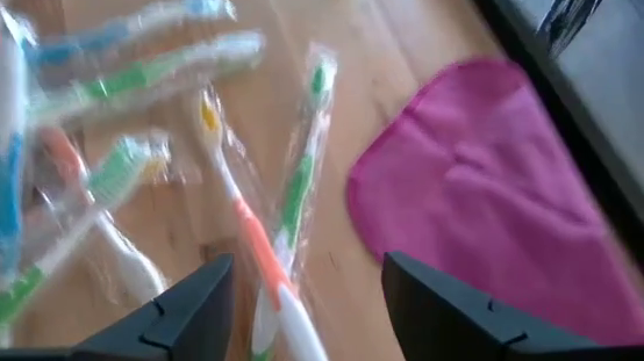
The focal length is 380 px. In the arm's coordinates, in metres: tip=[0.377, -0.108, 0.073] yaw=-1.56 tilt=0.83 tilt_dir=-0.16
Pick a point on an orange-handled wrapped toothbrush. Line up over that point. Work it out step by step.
Orange-handled wrapped toothbrush: at (267, 261)
Where the gripper would land: (274, 306)
Gap right in the picture: about -0.004 m
Gap up in the picture: about 0.019 m
Picture right, in the arm's axes = (cos(yaw), sin(yaw)) = (cos(-1.56), sin(-1.56)) = (0.011, -1.000)
Picture up, in the arm's axes = (-sin(yaw), cos(yaw)) = (1.000, 0.011)
Move = gap right * picture right + gap up * picture up = -0.004 * (0.011, -1.000) + 0.019 * (1.000, 0.011) = (0.019, 0.004) m
New position = tip + move = (0.377, -0.108) + (0.019, 0.004) = (0.396, -0.104) m
Length of the move = sqrt(0.019^2 + 0.004^2) = 0.019 m
Lined up already (within 0.02 m)? 0.019 < 0.02, so yes
